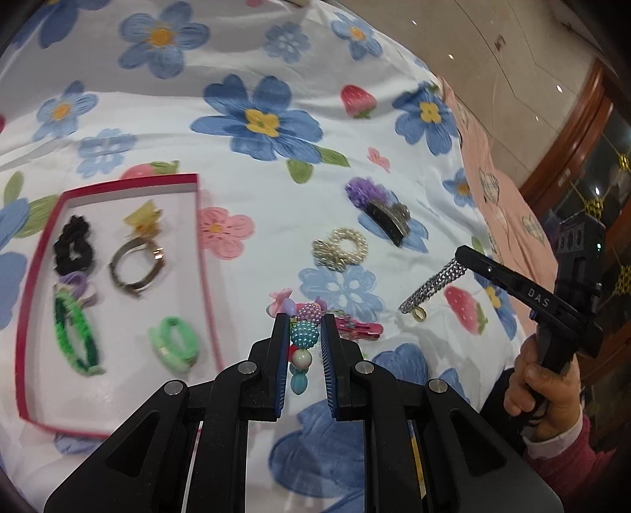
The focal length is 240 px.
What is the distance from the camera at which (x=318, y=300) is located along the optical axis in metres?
0.264

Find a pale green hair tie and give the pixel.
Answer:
[173, 347]

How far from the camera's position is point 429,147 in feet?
1.986

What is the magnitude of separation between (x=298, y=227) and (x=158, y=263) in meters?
0.181

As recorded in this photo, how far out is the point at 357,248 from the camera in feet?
1.102

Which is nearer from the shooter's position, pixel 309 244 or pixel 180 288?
pixel 180 288

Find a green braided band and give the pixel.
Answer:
(75, 339)

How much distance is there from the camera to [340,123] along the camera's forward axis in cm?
55.0

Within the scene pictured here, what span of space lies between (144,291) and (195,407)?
0.591 ft

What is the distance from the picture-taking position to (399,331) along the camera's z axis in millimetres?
273

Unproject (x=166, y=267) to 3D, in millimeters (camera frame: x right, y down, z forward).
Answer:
(-141, 8, 222)

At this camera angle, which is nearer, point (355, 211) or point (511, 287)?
point (511, 287)

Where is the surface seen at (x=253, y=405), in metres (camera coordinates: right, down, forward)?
(-0.016, 0.046, 0.066)

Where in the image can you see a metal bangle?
(136, 268)

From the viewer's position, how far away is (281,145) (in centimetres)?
42.8

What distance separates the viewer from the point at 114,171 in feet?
0.862

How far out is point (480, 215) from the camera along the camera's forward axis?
0.546m

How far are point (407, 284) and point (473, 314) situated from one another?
0.161 m

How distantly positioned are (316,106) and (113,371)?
24.59 inches

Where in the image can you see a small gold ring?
[419,314]

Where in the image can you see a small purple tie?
(77, 284)

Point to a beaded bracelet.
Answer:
(303, 336)

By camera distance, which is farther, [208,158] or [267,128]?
[267,128]
